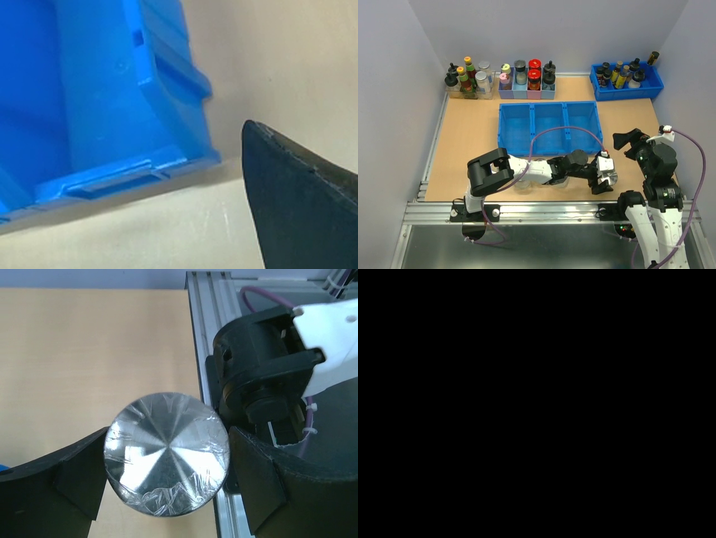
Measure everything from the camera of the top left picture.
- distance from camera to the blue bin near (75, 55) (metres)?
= 0.455
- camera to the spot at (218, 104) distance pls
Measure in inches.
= 15.3
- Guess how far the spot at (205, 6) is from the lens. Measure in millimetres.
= 410
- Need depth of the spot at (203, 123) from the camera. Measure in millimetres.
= 371
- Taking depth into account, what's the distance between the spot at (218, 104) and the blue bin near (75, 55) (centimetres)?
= 15.1
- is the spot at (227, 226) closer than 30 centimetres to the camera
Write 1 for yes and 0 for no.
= 0
